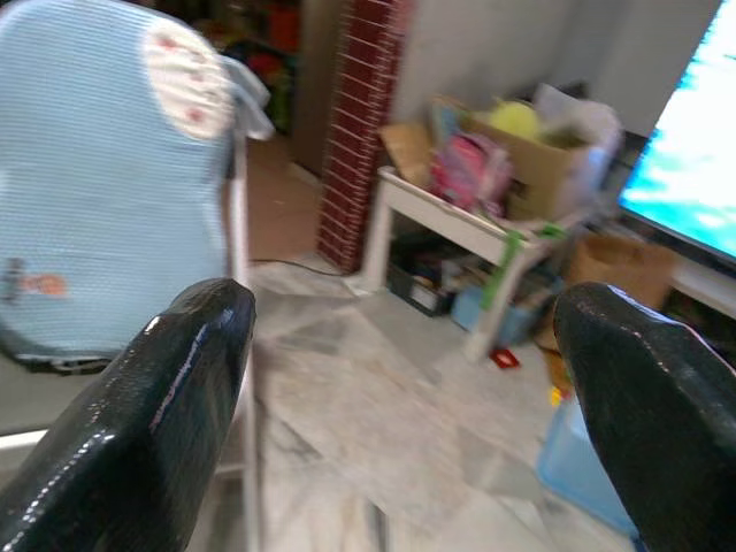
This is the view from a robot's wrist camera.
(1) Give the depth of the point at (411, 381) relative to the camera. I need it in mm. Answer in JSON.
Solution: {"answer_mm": 1180}
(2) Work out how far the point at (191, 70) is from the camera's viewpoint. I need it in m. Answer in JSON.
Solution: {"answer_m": 0.617}
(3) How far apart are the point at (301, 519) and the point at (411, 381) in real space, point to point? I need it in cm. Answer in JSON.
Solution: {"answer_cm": 43.2}
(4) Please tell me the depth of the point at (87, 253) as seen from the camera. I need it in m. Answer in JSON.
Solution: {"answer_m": 0.595}
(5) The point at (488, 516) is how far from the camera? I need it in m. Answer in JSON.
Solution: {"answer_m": 0.918}
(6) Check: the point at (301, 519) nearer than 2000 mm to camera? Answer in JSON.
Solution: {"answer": true}
